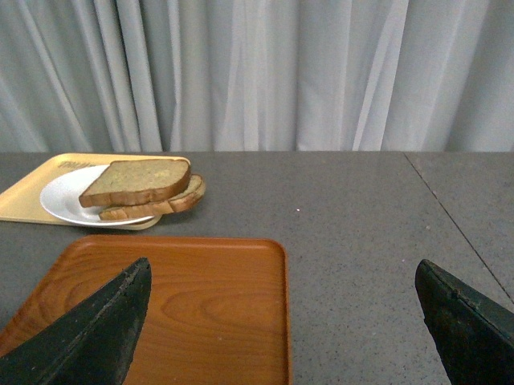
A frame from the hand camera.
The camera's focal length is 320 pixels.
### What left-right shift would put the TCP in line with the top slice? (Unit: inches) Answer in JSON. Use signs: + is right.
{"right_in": -7.8}

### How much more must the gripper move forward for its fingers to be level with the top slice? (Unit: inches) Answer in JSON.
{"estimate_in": 13.4}

